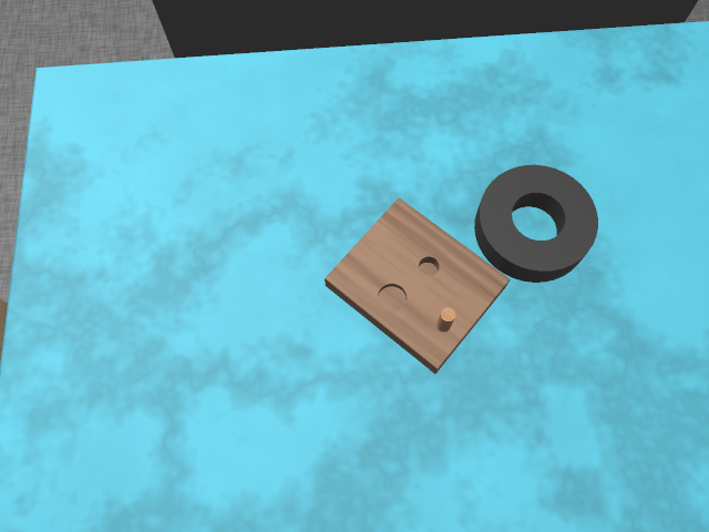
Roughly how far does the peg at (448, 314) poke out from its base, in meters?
0.021
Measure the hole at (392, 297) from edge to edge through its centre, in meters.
0.017
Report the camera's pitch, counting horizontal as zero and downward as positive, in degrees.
68
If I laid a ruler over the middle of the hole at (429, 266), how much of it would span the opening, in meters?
0.012
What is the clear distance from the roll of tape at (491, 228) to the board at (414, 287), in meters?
0.006
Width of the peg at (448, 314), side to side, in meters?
0.008
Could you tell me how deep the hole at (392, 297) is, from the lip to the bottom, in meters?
0.005
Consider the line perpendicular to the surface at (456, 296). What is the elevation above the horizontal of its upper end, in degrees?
90
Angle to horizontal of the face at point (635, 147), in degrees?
0
